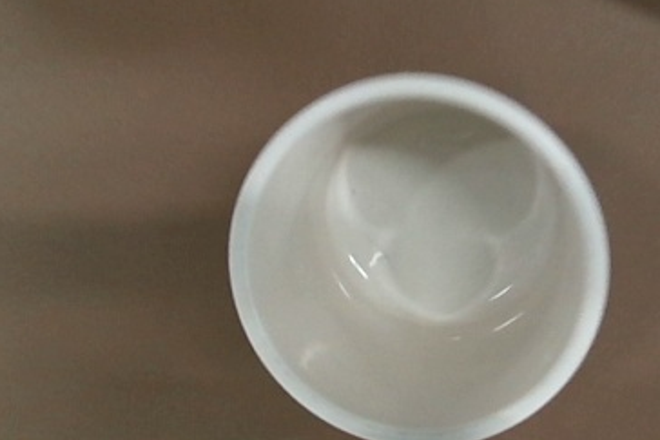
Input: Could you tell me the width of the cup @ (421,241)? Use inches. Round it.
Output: Roughly 4 in.
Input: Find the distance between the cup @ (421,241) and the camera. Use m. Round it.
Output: The camera is 0.24 m from the cup @ (421,241).
